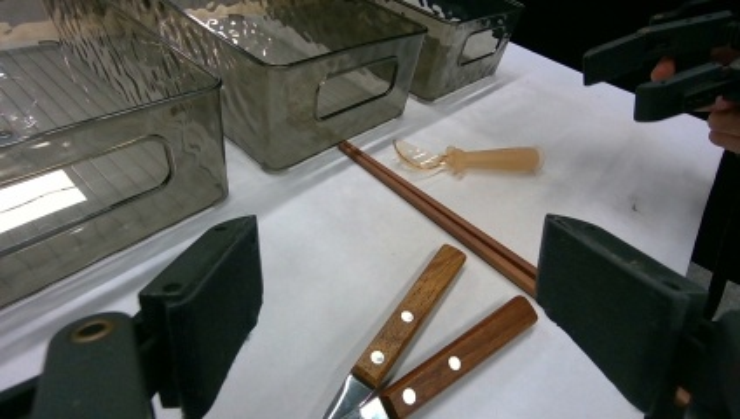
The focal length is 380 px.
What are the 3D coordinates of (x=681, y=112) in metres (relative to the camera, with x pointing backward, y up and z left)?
(-0.214, 0.055, -0.177)

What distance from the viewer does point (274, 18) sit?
413 millimetres

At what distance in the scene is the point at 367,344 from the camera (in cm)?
18.1

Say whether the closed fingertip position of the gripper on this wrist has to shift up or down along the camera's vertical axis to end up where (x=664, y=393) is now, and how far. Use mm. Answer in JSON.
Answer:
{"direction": "down", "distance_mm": 22}

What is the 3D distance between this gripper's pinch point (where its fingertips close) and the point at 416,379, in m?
0.081

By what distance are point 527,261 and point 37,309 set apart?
0.843 feet

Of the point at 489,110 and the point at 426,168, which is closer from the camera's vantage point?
the point at 426,168

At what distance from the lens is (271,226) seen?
224 millimetres

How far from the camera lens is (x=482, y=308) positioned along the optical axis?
20.8 centimetres

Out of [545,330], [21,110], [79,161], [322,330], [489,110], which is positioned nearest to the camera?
[79,161]

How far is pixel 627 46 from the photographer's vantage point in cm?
25.8

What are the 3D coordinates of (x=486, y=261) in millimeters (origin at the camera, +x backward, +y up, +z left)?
(-233, -31, -71)

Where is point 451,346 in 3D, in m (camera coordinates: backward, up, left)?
(-0.176, -0.064, -0.038)

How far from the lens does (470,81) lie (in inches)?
16.10

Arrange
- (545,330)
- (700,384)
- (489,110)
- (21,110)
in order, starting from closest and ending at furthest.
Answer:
(700,384), (545,330), (21,110), (489,110)

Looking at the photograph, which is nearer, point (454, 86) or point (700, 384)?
point (700, 384)

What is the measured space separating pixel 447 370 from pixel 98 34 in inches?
12.31

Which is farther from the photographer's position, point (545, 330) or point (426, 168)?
point (426, 168)

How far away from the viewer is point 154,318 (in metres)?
0.064

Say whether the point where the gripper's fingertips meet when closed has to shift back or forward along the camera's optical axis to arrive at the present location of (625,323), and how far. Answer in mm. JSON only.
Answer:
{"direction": "back", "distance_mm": 49}

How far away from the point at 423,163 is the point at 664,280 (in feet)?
0.789

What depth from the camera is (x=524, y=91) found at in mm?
432

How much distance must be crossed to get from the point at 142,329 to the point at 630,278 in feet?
0.276

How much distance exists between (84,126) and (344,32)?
261 mm

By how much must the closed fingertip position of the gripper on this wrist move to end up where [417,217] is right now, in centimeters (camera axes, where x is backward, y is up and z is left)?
(-13.8, 0.3, -2.2)

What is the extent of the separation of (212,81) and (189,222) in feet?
0.262

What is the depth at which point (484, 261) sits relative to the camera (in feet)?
0.765
